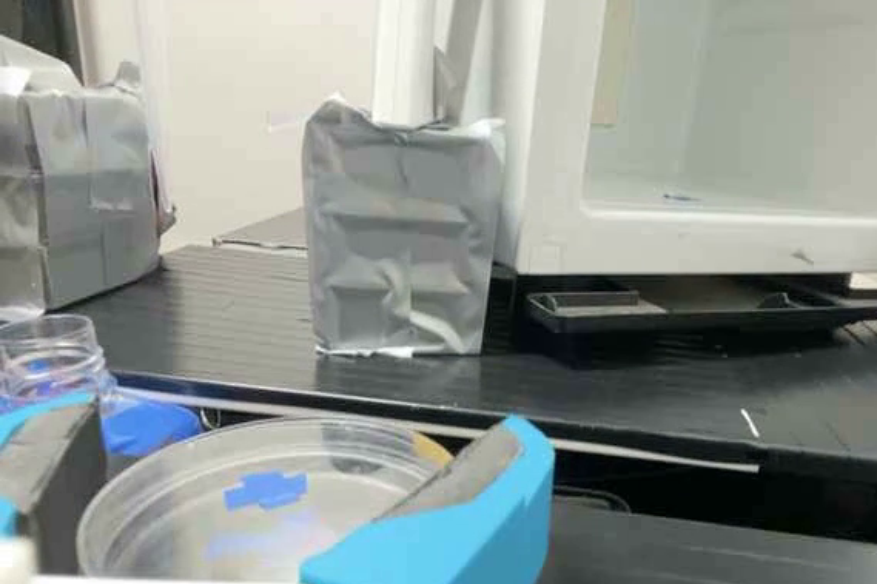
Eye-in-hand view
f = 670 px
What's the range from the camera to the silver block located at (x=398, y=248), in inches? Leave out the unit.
13.2
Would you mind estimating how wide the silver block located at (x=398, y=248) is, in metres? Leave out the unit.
0.092
